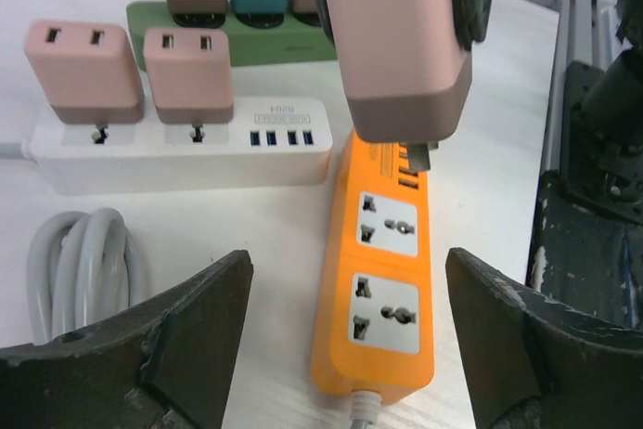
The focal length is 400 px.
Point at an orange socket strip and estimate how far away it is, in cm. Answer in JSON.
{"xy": [373, 321], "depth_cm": 18.1}
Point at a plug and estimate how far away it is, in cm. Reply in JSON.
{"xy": [78, 52], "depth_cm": 18.3}
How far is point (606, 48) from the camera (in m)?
0.46
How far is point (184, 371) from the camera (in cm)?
8.9
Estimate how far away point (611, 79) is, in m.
0.31
